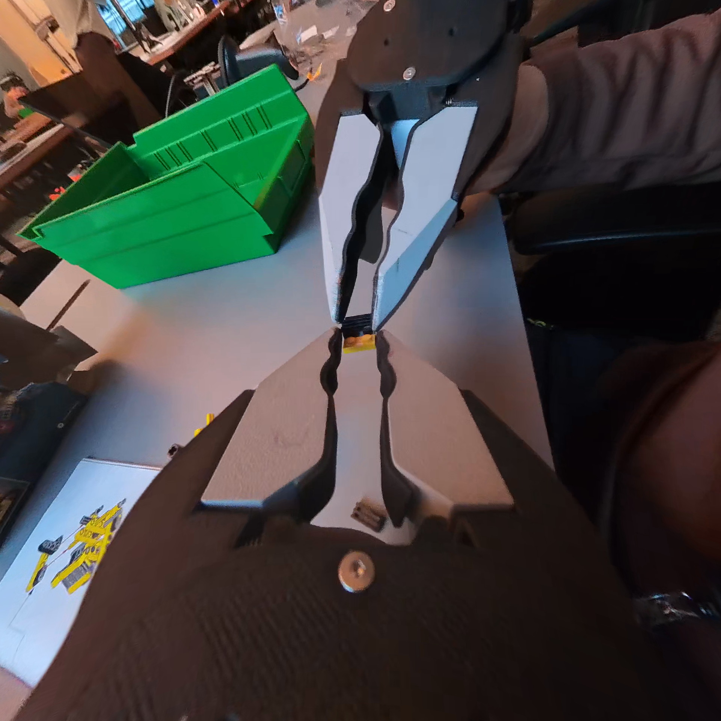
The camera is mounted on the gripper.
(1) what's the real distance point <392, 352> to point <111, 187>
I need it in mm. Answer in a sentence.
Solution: It comes to 532 mm.
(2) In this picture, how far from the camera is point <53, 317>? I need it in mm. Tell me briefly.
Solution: Approximately 445 mm.
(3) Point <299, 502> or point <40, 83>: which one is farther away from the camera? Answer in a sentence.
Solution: Point <40, 83> is the more distant one.
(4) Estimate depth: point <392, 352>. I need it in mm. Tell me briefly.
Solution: 113 mm or so.
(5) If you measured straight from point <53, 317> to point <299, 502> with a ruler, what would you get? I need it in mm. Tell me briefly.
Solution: Straight line: 585 mm.
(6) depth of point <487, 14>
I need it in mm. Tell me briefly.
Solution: Looks like 126 mm.
